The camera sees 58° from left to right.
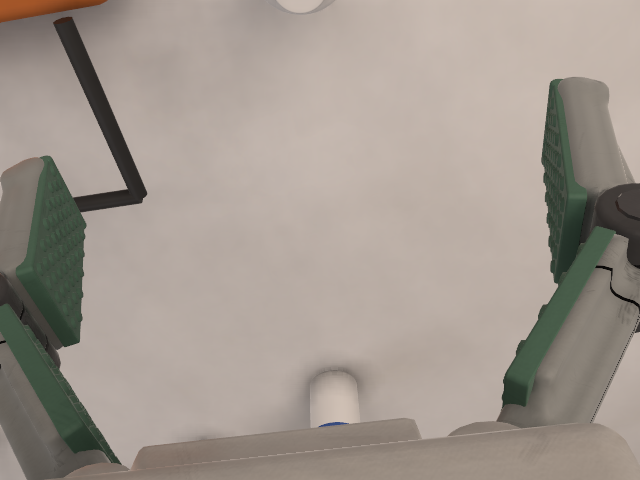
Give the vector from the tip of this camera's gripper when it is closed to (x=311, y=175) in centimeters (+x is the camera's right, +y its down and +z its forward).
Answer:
(-0.3, -3.9, 38.3)

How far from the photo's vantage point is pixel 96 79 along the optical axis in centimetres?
36.9

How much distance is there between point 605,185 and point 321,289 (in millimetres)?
532

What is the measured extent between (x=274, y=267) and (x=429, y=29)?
11.17 inches

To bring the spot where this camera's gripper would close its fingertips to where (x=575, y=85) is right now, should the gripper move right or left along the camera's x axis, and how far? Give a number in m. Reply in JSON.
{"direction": "right", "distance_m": 0.066}

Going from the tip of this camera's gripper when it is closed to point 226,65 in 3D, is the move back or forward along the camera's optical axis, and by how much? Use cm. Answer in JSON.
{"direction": "forward", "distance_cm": 31.3}

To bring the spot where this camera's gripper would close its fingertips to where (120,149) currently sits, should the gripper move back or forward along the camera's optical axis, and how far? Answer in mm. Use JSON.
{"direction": "forward", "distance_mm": 241}

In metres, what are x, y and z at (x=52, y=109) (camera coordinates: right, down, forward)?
(-0.227, -0.111, 0.490)

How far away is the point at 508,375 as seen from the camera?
0.082m

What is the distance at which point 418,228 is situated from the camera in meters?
0.584

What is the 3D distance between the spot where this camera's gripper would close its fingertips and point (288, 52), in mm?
334

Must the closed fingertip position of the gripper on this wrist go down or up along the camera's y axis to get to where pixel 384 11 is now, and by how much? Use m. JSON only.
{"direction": "up", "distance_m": 0.155}

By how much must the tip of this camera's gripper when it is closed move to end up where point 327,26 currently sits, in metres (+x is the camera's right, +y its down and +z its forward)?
(0.011, -0.145, 0.296)

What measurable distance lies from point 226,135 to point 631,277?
444 mm

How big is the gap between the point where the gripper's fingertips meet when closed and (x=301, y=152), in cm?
37.2

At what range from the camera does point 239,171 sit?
0.535m

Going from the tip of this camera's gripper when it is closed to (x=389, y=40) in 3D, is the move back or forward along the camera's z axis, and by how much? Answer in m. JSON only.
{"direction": "forward", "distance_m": 0.304}

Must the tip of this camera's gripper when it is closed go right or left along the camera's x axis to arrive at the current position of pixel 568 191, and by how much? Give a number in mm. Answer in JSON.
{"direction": "right", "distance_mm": 53}

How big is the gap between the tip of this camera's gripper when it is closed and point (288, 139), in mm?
365

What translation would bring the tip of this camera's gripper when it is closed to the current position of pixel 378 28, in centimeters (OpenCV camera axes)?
(5.1, -14.4, 29.8)
